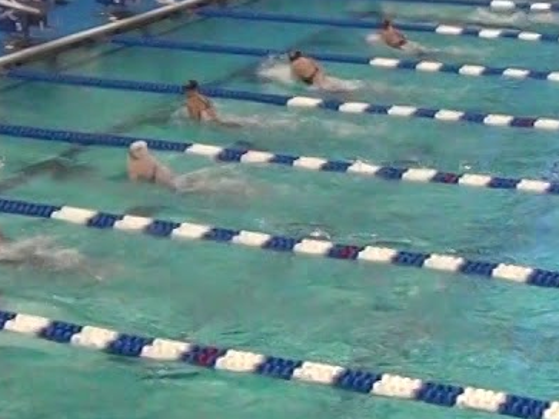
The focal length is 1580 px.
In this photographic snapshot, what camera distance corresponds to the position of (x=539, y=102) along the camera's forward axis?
13.3 m

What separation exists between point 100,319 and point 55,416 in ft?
3.88

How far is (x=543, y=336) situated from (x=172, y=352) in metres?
2.01

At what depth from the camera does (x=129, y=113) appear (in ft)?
43.2

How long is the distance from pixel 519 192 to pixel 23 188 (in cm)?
342

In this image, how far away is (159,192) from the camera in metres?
10.8

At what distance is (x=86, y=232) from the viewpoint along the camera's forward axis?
996 centimetres

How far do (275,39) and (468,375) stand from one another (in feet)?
29.9

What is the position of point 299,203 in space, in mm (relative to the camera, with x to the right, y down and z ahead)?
(135, -39, 10533)

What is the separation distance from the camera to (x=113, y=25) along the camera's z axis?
16.6 metres

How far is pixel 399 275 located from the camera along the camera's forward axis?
29.8 ft

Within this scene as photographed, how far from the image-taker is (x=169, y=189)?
35.6 feet

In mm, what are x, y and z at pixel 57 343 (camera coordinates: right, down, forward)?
(-1140, 691, 8179)

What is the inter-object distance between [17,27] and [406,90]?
4253 mm

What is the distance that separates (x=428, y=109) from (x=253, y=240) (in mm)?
3827

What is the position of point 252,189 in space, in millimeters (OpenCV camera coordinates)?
(-185, -138, 10847)

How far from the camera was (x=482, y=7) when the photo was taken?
59.2ft

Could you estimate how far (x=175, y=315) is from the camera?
855cm
